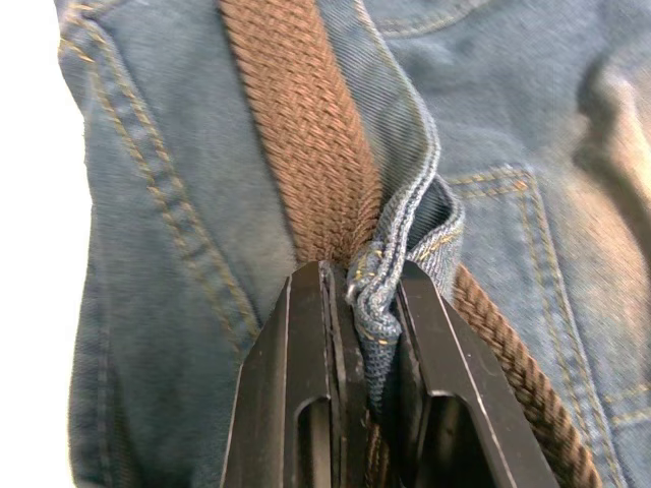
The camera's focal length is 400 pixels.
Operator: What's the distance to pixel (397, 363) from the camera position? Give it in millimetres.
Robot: About 65 millimetres
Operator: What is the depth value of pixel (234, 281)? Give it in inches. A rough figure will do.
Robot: About 4 inches
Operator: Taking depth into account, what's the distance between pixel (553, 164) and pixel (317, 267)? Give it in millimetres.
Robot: About 97 millimetres
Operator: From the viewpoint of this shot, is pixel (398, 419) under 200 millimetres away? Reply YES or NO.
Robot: YES
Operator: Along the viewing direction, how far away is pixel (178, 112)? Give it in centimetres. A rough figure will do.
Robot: About 11 centimetres
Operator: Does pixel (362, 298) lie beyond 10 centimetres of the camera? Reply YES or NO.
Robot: NO
